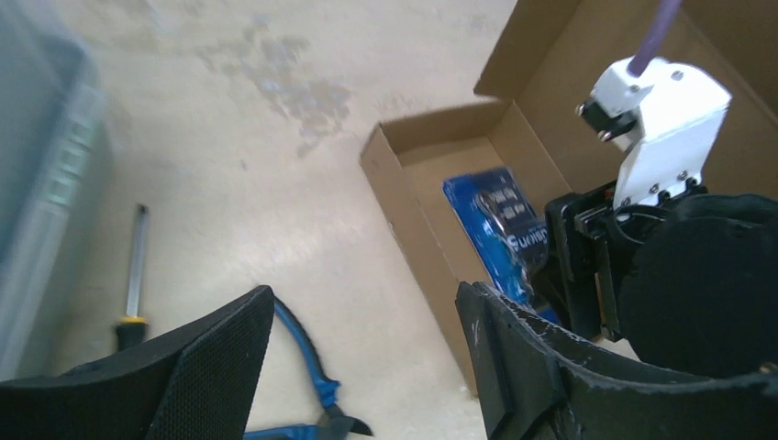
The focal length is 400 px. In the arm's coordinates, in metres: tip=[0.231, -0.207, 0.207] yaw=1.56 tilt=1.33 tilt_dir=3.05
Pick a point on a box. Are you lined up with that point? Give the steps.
Box: pixel (565, 37)
Where the gripper would land if lowered straight down: (309, 359)
Offset right in the picture ≈ 0.184 m
Offset up in the picture ≈ 0.264 m
Picture right, in the arm's axes = (cos(yaw), sin(yaw)) = (cos(1.56), sin(1.56)) = (0.011, 1.000)
Picture up, in the arm's axes = (-sin(yaw), cos(yaw)) = (-1.000, 0.011)
Move = offset right × picture right + offset up × picture up = 0.184 × (0.011, 1.000) + 0.264 × (-1.000, 0.011) = (-0.262, 0.187) m
Target = tip + move = (0.231, -0.207) + (-0.262, 0.187) = (-0.031, -0.020) m
Distance to move = √((-0.262)² + 0.187²) = 0.322 m
Lined up (within 0.02 m)? 0.322 ≥ 0.02, so no
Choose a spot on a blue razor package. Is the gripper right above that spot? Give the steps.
Blue razor package: pixel (504, 226)
Where the gripper would land if lowered straight down: (309, 359)
Offset right in the picture ≈ 0.191 m
Offset up in the picture ≈ 0.143 m
Picture right, in the arm's axes = (cos(yaw), sin(yaw)) = (cos(1.56), sin(1.56)) = (0.011, 1.000)
Picture up, in the arm's axes = (-sin(yaw), cos(yaw)) = (-1.000, 0.011)
Move = offset right × picture right + offset up × picture up = 0.191 × (0.011, 1.000) + 0.143 × (-1.000, 0.011) = (-0.141, 0.193) m
Target = tip + move = (0.231, -0.207) + (-0.141, 0.193) = (0.090, -0.014) m
Distance to move = √((-0.141)² + 0.193²) = 0.239 m
Lined up (within 0.02 m)? 0.239 ≥ 0.02, so no
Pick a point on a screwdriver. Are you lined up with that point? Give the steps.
Screwdriver: pixel (130, 329)
Where the gripper would land if lowered straight down: (309, 359)
Offset right in the picture ≈ -0.127 m
Offset up in the picture ≈ 0.015 m
Picture right, in the arm's axes = (cos(yaw), sin(yaw)) = (cos(1.56), sin(1.56)) = (0.011, 1.000)
Picture up, in the arm's axes = (-sin(yaw), cos(yaw)) = (-1.000, 0.011)
Move = offset right × picture right + offset up × picture up = -0.127 × (0.011, 1.000) + 0.015 × (-1.000, 0.011) = (-0.016, -0.127) m
Target = tip + move = (0.231, -0.207) + (-0.016, -0.127) = (0.215, -0.334) m
Distance to move = √((-0.016)² + (-0.127)²) = 0.128 m
Lined up (within 0.02 m)? 0.128 ≥ 0.02, so no
